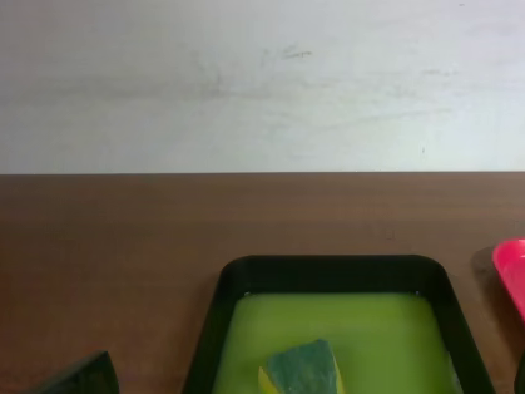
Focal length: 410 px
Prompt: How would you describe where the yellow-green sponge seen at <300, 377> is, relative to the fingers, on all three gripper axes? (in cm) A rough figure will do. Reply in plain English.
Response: 1 centimeter to the left, 13 centimeters down and 12 centimeters forward, gripper frame.

